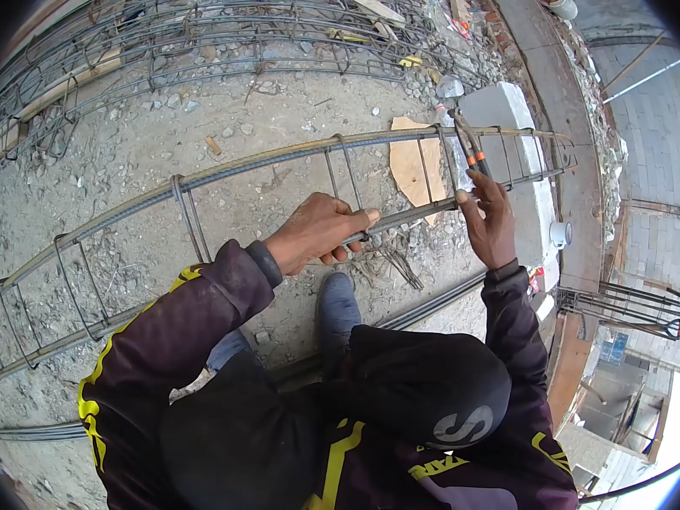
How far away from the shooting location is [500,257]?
300mm

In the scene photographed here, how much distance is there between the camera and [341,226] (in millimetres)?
270

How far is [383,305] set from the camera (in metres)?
0.667

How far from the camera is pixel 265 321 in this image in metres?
0.541

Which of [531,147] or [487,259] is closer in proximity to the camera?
[487,259]

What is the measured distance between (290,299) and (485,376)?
1.484 ft

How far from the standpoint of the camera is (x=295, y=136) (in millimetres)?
534

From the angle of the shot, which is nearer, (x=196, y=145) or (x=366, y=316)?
(x=196, y=145)

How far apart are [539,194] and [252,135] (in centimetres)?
80.8

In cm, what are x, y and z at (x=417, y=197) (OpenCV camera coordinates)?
(21.2, -15.9, 68.2)

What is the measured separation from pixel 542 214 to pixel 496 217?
533 mm

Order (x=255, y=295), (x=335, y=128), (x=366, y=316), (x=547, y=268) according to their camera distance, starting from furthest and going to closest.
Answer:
(x=547, y=268) > (x=366, y=316) > (x=335, y=128) > (x=255, y=295)

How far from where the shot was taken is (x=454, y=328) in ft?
2.568

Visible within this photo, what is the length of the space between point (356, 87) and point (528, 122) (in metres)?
0.548

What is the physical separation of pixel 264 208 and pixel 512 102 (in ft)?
2.459

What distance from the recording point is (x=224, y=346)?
0.467 metres

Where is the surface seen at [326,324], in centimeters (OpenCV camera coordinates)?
(-2.9, 15.0, 55.2)

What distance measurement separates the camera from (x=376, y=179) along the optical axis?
2.082 ft

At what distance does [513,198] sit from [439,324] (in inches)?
18.43

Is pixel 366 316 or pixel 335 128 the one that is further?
pixel 366 316

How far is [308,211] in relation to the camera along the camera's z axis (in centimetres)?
27.1

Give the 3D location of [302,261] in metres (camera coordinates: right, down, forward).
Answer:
(-0.039, 0.007, 0.270)

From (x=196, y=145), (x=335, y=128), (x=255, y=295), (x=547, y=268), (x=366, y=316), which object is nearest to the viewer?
(x=255, y=295)
